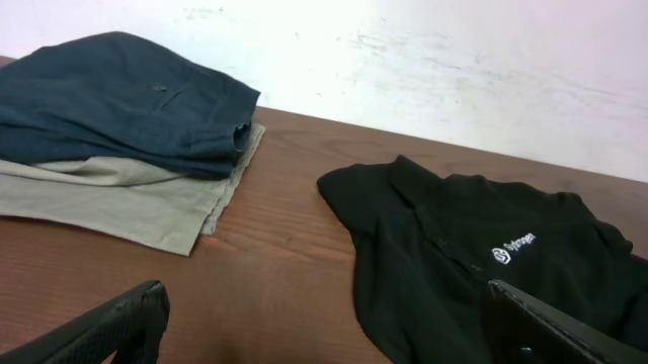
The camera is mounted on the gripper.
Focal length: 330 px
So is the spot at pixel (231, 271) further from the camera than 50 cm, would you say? No
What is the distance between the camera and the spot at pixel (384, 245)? Approximately 33.5 cm.
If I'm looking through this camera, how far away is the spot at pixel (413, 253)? It's about 35.2 cm away.
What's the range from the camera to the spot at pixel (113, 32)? Close to 44.7 cm.
